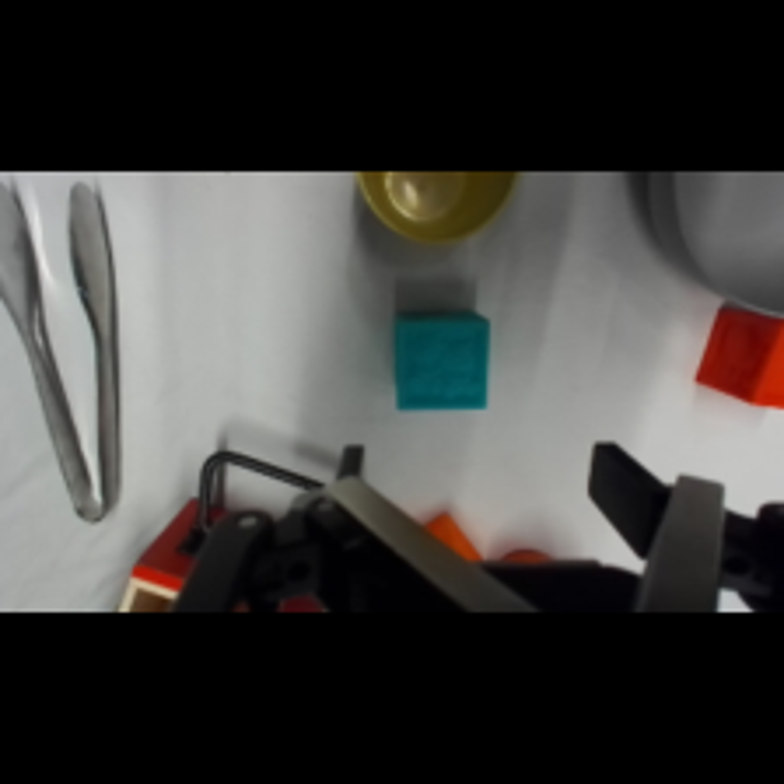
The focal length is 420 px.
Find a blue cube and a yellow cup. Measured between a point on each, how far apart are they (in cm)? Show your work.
Blue cube: at (442, 362), depth: about 25.7 cm
Yellow cup: at (418, 204), depth: about 27.5 cm
Gap across the image: about 10.5 cm
Depth gap = 27.5 - 25.7 = 1.8 cm
Total distance = sqrt(gap across the image^2 + depth gap^2) = sqrt(10.5^2 + 1.8^2) = 10.7 cm
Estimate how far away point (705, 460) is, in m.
0.337
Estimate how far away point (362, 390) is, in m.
0.314
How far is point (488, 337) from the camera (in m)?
0.252
